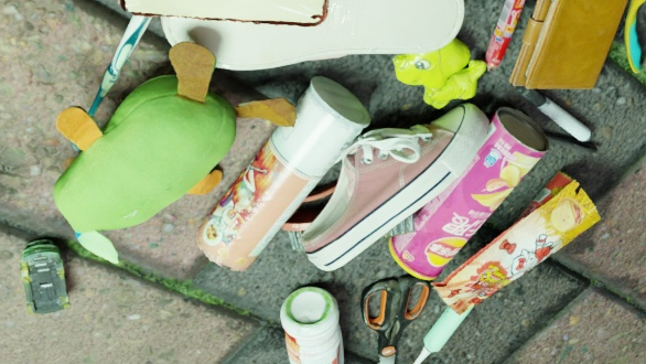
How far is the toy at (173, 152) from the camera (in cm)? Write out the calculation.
Edges: (84, 248), (282, 98)
Actual size across the view ≈ 23.1 cm
Size in pixels = sqrt((282 - 84)^2 + (248 - 98)^2) = 248 px
Focal length ≈ 1010 px
Distance from the camera = focal length * actual size / size in pixels = 1010 * 23.1 / 248 = 94.1 cm
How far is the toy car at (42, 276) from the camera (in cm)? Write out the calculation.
Edges: (39, 238), (49, 313)
Actual size across the view ≈ 7.6 cm
Size in pixels = sqrt((49 - 39)^2 + (313 - 238)^2) = 76 px
Distance from the camera = focal length * actual size / size in pixels = 1010 * 7.6 / 76 = 101.0 cm
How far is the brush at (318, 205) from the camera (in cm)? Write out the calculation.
Edges: (288, 238), (412, 218)
Actual size across the view ≈ 13.6 cm
Size in pixels = sqrt((412 - 288)^2 + (238 - 218)^2) = 126 px
Distance from the camera = focal length * actual size / size in pixels = 1010 * 13.6 / 126 = 109.0 cm
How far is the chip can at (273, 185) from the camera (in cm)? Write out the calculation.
Edges: (349, 90), (208, 258)
Actual size across the view ≈ 22.2 cm
Size in pixels = sqrt((349 - 208)^2 + (258 - 90)^2) = 219 px
Distance from the camera = focal length * actual size / size in pixels = 1010 * 22.2 / 219 = 102.4 cm
